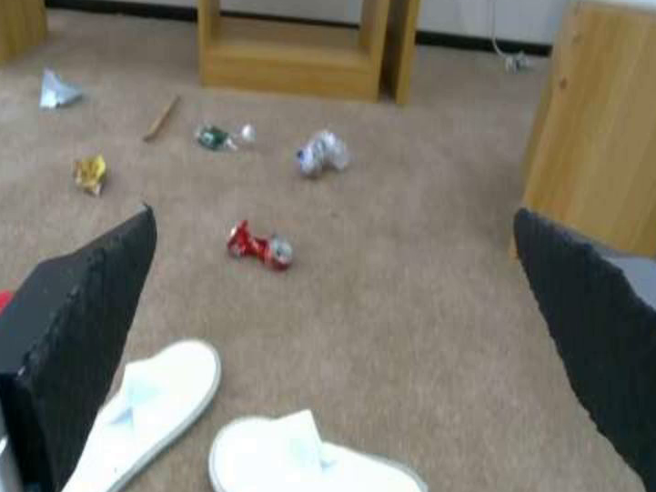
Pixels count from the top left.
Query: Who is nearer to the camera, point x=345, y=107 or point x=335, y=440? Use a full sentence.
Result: Of point x=335, y=440 and point x=345, y=107, the one nearer the lens is point x=335, y=440.
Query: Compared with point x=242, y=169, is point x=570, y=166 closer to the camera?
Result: yes
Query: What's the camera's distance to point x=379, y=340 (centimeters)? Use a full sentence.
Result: Measured from the camera, point x=379, y=340 is 75.8 centimeters away.
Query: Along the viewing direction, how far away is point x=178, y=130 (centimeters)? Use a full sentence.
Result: The camera depth at point x=178, y=130 is 119.1 centimeters.
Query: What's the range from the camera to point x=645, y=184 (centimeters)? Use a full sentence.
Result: Along the camera's viewing axis, point x=645, y=184 is 81.1 centimeters out.
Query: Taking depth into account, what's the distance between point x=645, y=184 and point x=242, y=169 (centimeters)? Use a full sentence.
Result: A string stretched from point x=645, y=184 to point x=242, y=169 would measure 82.5 centimeters.
